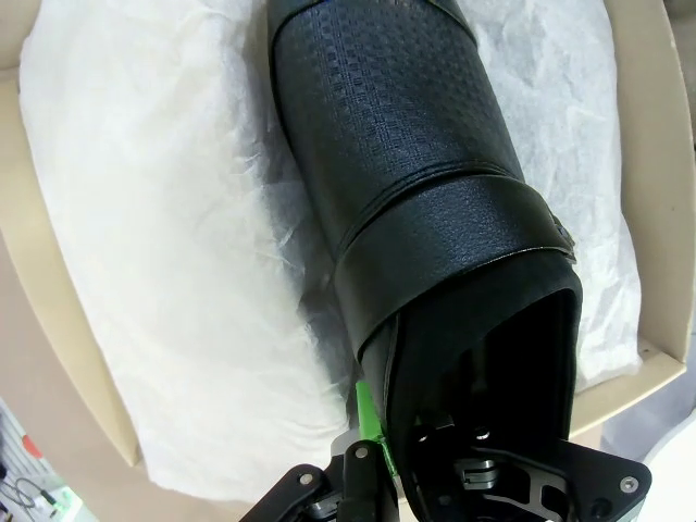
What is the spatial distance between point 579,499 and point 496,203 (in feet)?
0.242

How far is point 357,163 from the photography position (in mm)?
103

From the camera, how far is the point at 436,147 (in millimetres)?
98

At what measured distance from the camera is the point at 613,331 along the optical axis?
0.608ft

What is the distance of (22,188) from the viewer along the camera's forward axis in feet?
0.647

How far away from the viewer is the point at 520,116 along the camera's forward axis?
159mm

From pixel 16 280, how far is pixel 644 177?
47.3 centimetres

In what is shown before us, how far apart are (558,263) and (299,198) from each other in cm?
9.6

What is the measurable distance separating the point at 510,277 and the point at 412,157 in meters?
0.039

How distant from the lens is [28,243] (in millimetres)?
207

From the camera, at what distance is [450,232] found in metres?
0.090

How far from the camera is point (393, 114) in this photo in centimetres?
10.0

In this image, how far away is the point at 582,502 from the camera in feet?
0.223

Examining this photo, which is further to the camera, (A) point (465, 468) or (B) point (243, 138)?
(B) point (243, 138)

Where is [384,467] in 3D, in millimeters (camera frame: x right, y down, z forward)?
(8, 52, 101)

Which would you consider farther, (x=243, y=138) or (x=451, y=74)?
(x=243, y=138)

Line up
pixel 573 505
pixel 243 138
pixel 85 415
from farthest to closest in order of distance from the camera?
pixel 85 415 > pixel 243 138 > pixel 573 505

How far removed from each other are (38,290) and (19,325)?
0.104m

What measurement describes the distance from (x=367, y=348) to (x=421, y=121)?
0.063 metres

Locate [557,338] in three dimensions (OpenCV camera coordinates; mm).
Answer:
(60, 17, 106)

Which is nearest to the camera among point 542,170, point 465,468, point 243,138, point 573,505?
point 573,505

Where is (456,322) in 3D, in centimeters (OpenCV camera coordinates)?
(2.3, 0.9, 8.8)

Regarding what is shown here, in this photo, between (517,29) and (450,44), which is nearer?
(450,44)
